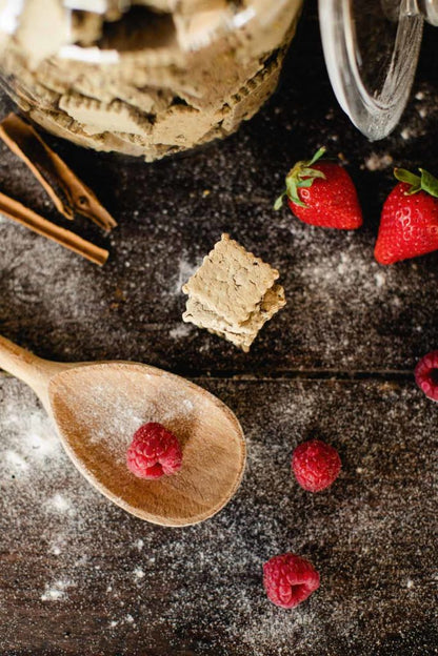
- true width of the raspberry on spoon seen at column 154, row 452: 0.8 in
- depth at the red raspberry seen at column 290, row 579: 15.1 in
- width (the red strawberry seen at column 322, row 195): 1.0 in
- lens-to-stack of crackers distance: 14.4 in
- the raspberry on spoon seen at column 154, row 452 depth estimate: 14.6 in
